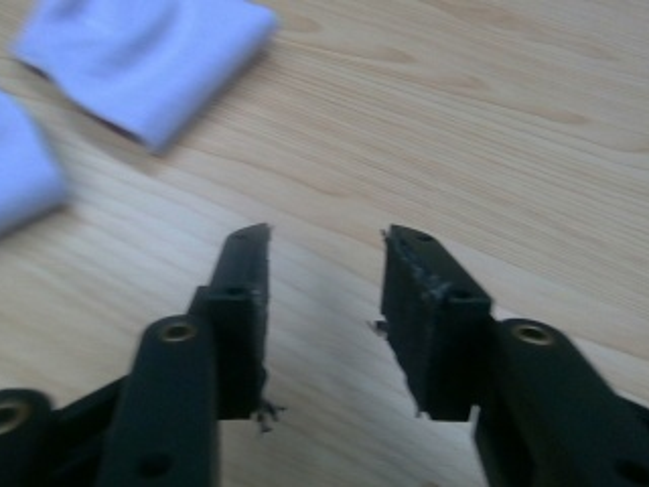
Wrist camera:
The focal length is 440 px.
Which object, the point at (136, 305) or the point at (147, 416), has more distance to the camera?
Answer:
the point at (136, 305)
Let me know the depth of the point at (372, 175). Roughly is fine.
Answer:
18 centimetres
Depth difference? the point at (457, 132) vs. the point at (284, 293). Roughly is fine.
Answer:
5 centimetres
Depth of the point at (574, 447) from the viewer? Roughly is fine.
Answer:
5 centimetres
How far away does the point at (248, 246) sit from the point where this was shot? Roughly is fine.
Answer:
9 centimetres
